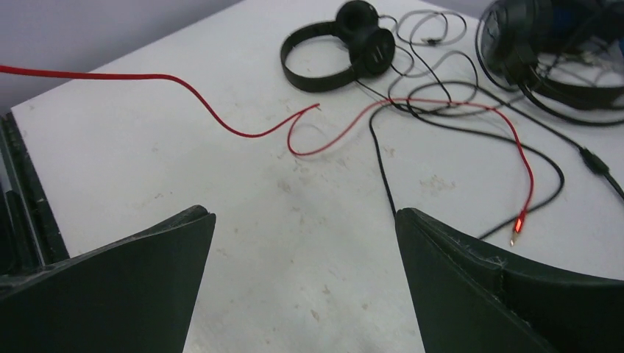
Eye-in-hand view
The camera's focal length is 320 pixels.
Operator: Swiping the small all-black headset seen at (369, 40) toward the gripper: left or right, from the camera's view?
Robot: Left.
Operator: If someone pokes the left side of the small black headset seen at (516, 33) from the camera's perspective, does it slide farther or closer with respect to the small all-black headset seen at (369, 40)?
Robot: Farther.
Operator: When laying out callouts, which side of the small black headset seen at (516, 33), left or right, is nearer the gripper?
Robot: Left.
